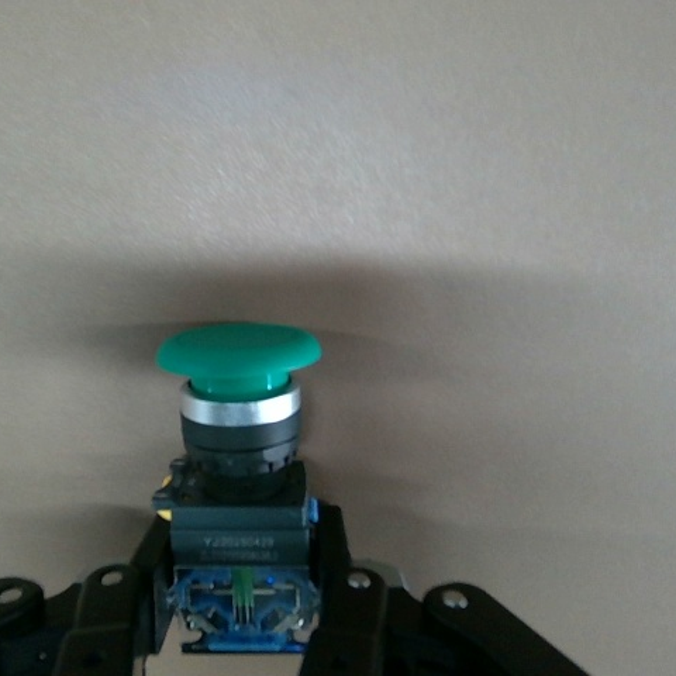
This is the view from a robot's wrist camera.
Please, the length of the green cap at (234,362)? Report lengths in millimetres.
I'd say 38 mm.

